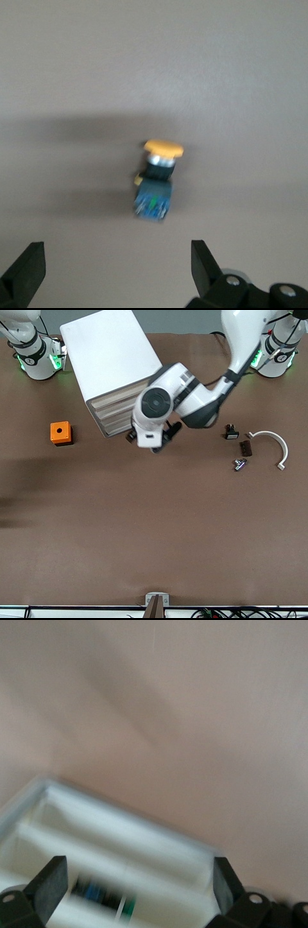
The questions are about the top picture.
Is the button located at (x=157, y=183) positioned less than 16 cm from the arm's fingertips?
Yes.
